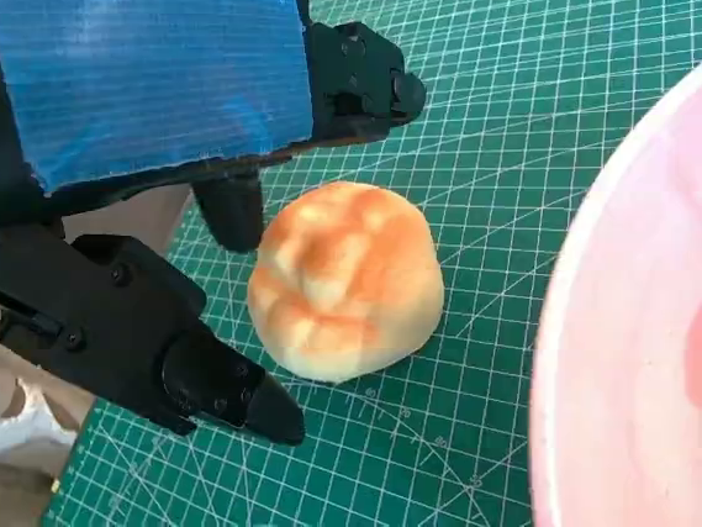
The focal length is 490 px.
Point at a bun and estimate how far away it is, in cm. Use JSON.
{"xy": [344, 280], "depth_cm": 16.5}
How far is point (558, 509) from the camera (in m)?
0.07
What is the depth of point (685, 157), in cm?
9.2
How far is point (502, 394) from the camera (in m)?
0.17
